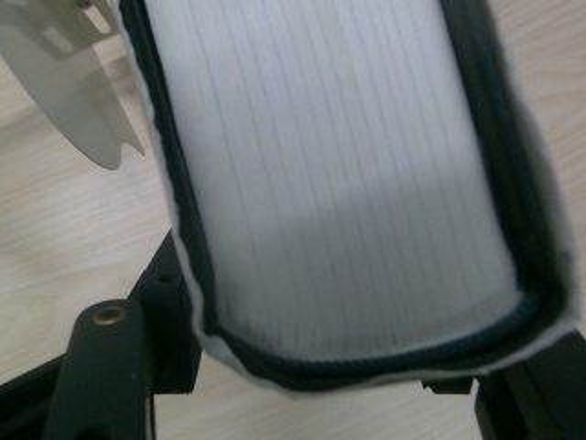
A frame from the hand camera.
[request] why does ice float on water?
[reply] ice floats because it's less dense than liquid water.
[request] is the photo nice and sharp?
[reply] no, it's a bit blurry
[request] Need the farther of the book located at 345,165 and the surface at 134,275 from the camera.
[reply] The surface at 134,275.
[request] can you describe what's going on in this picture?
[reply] a thick book is seen end-on, very close to the camera, with its pages facing us and a dark cover edge curving around them. black gripper parts sit at the bottom corners, and there's a pale wood-look surface behind. a thin, rounded greyish piece is partly in view at the upper left.
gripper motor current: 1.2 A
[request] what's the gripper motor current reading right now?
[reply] the gripper motor current is 1.2 A.
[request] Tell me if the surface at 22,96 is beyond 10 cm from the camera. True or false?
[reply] True.
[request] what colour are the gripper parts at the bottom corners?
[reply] black
